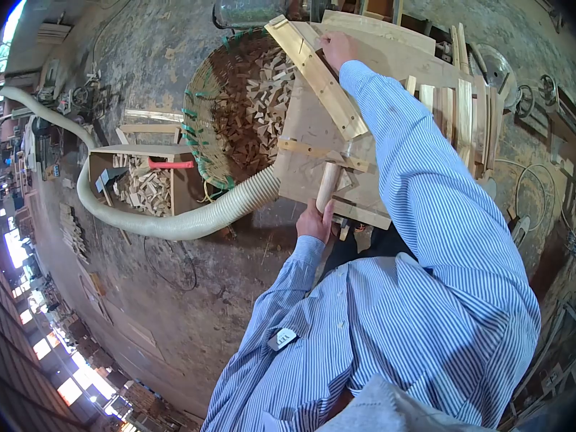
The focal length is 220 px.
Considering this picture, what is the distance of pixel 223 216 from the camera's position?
34.52 inches

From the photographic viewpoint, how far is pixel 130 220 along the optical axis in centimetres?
119.3

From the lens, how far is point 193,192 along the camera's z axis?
1.321 metres

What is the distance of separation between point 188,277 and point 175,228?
1.257 m

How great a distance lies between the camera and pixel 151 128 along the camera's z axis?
1.664 m

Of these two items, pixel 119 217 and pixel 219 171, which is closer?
pixel 219 171

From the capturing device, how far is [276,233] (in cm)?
161.6

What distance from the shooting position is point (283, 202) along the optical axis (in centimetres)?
155.5

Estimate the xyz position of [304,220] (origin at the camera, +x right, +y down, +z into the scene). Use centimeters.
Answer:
(4.2, 1.2, 57.1)

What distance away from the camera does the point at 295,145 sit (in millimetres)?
567

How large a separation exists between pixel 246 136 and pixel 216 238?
0.921 metres

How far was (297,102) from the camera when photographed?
53.4 centimetres

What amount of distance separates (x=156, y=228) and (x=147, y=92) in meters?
1.517

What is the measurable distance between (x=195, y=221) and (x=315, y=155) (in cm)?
62.4

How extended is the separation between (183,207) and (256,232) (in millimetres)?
606

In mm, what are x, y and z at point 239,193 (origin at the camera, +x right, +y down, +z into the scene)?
(-199, -94, 902)

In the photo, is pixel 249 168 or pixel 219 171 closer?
pixel 219 171

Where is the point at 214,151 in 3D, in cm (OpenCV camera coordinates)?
(-38.4, -34.0, 109.3)

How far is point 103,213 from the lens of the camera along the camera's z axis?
4.351 ft

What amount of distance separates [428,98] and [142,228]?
59.33 inches
